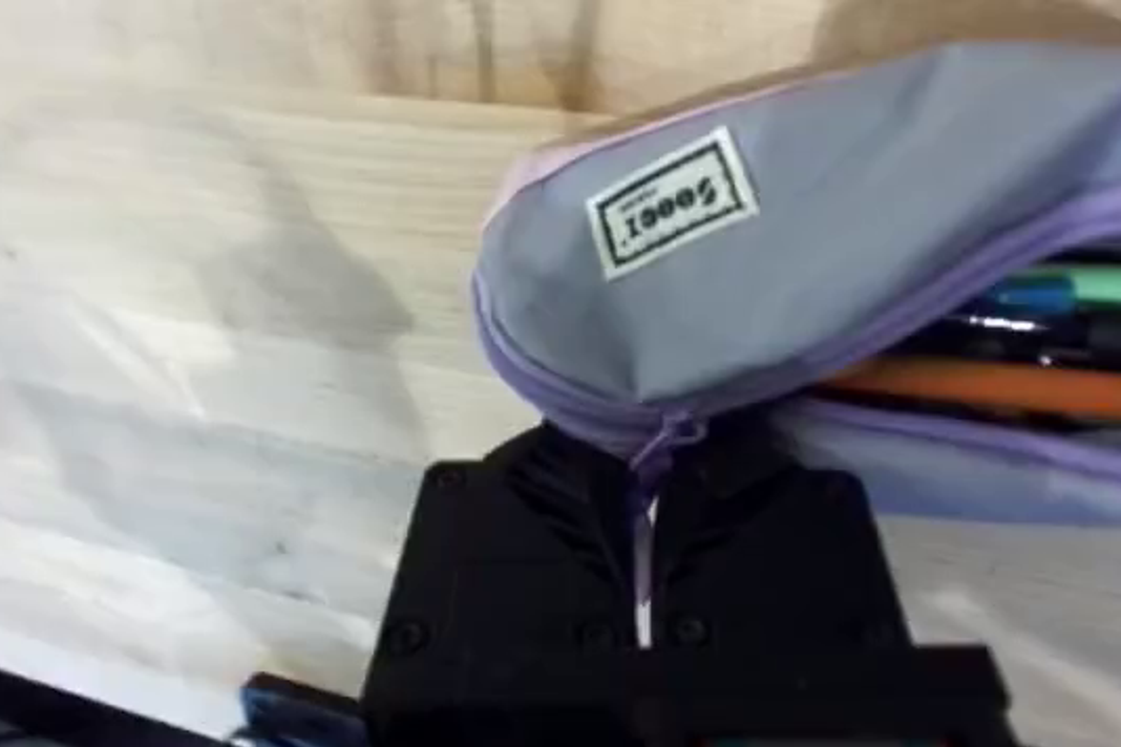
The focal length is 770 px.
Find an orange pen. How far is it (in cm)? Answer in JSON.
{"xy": [1004, 389], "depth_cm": 18.4}
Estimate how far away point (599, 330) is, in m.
0.18
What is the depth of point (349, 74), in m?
0.23
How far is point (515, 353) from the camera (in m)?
0.18
